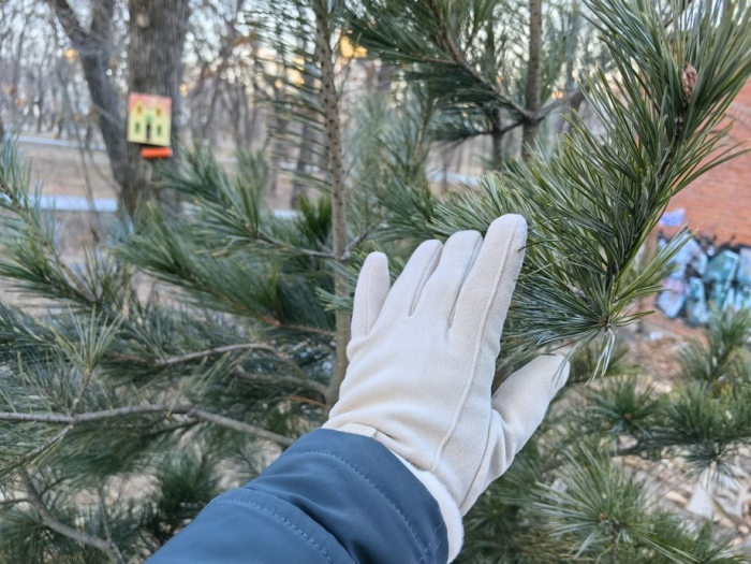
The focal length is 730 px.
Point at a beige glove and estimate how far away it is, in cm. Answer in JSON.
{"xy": [443, 366], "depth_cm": 47.1}
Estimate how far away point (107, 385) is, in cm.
68.1
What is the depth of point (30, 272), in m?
0.633
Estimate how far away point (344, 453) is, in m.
0.447
